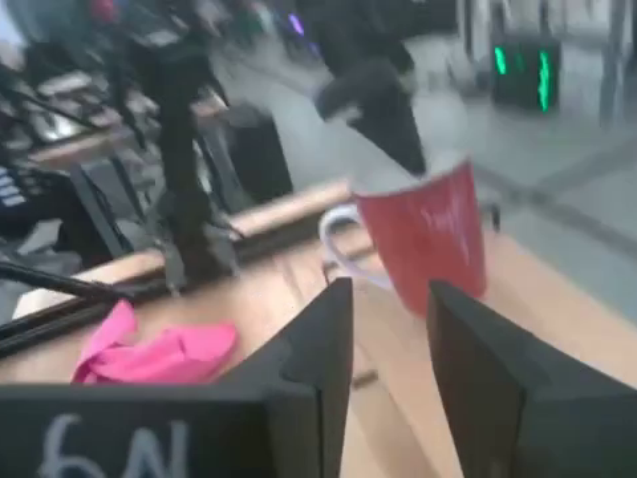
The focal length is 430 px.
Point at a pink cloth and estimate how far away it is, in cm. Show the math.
Position in the image: (182, 357)
Edges: (88, 342), (234, 342)
Apparent span = 234 - 88 = 146 px
Real span ≈ 20.2 cm
Depth = focal length · real span / apparent span = 430 · 20.2 / 146 = 59.5 cm
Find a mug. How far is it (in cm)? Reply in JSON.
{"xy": [416, 213], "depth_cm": 31.6}
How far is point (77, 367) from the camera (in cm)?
58.0
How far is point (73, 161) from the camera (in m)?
1.789
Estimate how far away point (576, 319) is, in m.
0.369
